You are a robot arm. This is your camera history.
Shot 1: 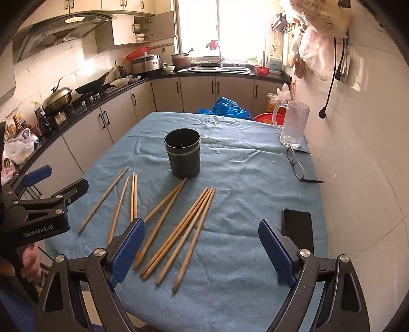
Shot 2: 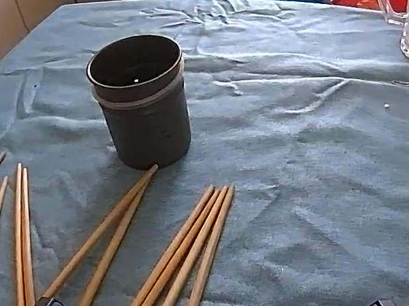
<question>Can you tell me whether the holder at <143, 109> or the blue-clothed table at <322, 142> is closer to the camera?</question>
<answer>Closer: the holder</answer>
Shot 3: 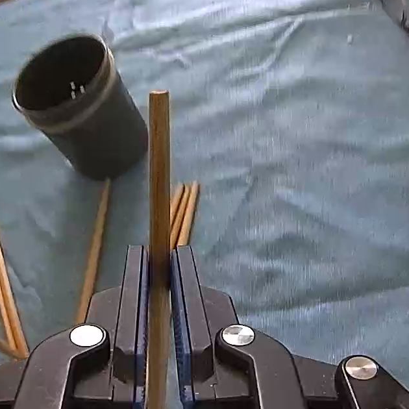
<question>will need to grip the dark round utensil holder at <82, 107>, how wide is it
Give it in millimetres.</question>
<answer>It's about 73 mm across.</answer>
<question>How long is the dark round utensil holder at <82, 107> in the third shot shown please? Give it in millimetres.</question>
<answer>About 123 mm, I think.</answer>
